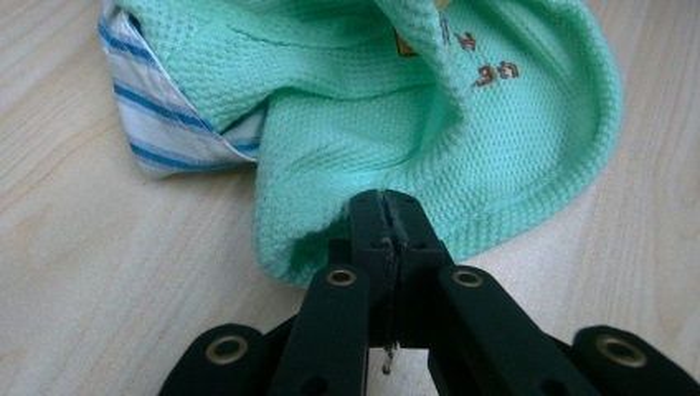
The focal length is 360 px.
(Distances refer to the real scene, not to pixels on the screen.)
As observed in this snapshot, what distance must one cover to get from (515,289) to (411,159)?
0.182 ft

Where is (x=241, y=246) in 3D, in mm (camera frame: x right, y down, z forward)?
(-32, 15, 108)

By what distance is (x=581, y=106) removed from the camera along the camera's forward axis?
0.411 ft

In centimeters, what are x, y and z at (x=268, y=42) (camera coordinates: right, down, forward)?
(-2.3, -4.6, 10.4)

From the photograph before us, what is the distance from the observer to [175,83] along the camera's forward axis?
88 millimetres

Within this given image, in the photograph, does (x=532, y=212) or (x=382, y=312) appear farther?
(x=532, y=212)

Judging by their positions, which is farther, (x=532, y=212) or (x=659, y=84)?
(x=659, y=84)

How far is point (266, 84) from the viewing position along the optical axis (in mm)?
98

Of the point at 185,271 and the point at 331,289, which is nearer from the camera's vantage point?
the point at 331,289

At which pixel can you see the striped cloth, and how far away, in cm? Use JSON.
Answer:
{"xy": [156, 124], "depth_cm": 8.9}

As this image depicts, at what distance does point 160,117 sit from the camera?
0.088 m

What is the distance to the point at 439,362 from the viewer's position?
7.0cm

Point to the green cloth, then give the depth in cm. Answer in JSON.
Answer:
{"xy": [461, 155], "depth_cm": 10.4}

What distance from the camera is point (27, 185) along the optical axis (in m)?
0.105

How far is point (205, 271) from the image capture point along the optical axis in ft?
0.341

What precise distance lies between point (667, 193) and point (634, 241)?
0.027m

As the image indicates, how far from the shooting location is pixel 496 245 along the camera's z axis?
9.9cm

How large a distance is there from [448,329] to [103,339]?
0.297ft

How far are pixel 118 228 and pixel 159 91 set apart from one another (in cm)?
4.5
